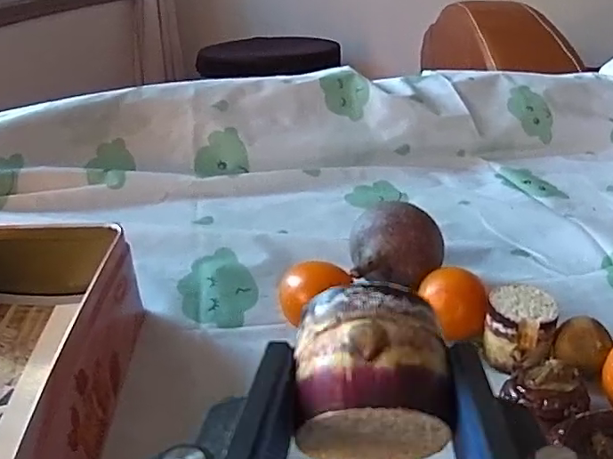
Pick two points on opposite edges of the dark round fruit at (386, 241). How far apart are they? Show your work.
Actual span ≈ 4.8 cm
Opposite edges: (350, 233), (443, 254)
Span in the image = √((443 - 350)² + (254 - 233)²) = 95 px
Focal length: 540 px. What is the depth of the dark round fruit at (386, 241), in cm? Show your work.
Depth = focal length × actual span / span in the image = 540 × 4.8 / 95 = 27.3 cm
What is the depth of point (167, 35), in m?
2.174
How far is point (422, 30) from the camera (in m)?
2.437
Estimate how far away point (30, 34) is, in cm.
143.5
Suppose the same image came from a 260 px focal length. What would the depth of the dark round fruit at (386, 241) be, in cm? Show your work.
Depth = focal length × actual span / span in the image = 260 × 4.8 / 95 = 13.1 cm
